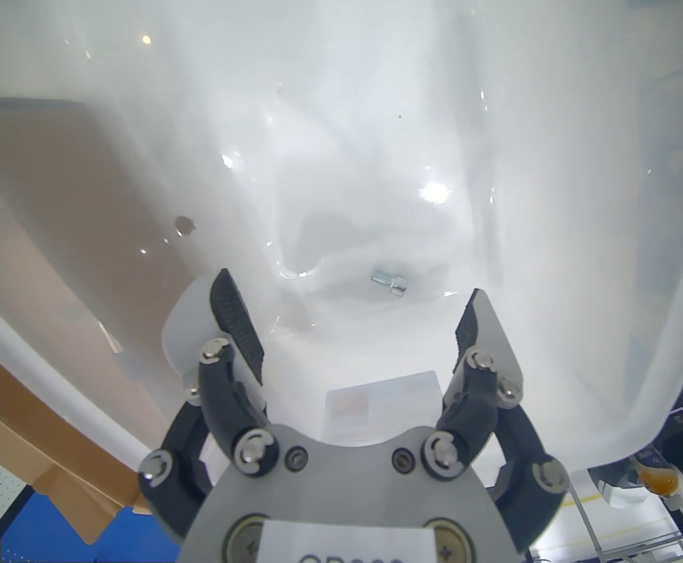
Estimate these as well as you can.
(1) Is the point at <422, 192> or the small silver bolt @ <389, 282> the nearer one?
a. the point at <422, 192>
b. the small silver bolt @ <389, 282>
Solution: a
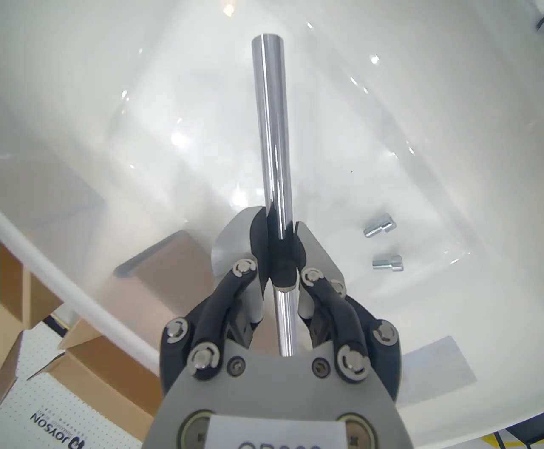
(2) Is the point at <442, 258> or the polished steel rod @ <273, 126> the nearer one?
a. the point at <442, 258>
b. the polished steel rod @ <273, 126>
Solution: b
